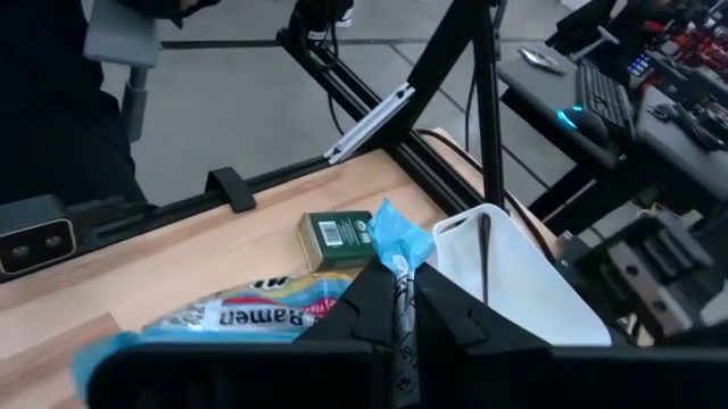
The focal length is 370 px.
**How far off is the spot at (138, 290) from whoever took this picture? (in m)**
The spot at (138, 290) sits about 0.300 metres away.

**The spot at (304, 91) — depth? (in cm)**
It's 215.3 centimetres away.

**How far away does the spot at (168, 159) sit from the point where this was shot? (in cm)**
The depth is 143.7 centimetres.

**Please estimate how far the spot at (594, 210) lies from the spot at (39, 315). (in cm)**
It comes to 100.0 centimetres.

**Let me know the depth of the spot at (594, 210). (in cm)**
87.9 centimetres.

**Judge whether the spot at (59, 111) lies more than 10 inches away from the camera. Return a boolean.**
true

